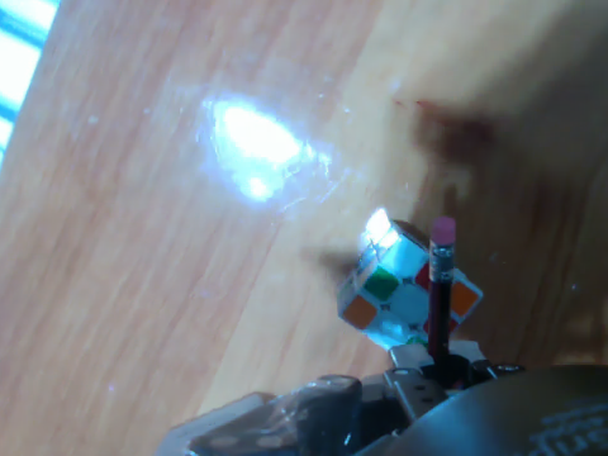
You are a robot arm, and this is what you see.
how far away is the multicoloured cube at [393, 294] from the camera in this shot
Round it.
~29 cm
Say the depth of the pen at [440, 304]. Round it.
~16 cm
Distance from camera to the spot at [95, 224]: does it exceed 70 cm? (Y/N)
N
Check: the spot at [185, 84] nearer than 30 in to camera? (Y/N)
Y
